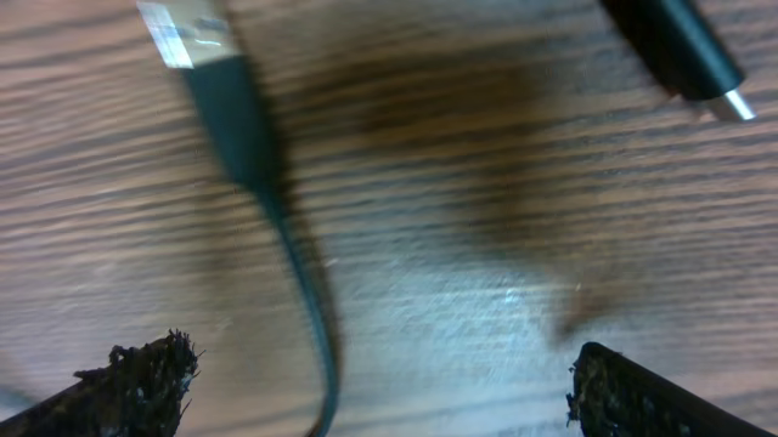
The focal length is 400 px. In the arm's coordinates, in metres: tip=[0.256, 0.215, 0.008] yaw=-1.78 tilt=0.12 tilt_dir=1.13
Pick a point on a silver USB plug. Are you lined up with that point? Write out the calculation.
Silver USB plug: pixel (187, 24)
Going straight down, the gripper lands at: (391, 319)
Gap right in the picture ≈ -0.046 m
Gap up in the picture ≈ 0.074 m
Picture right, in the arm's axes = (cos(yaw), sin(yaw)) = (cos(-1.78), sin(-1.78)) = (-0.208, -0.978)
Picture up, in the arm's axes = (-sin(yaw), cos(yaw)) = (0.978, -0.208)
Move = gap right · picture right + gap up · picture up = -0.046 · (-0.208, -0.978) + 0.074 · (0.978, -0.208) = (0.082, 0.030) m
New position = tip + move = (0.256, 0.215) + (0.082, 0.030) = (0.338, 0.245) m
Distance to move = √(0.082² + 0.030²) = 0.087 m
Lined up (within 0.02 m)? 0.087 ≥ 0.02, so no
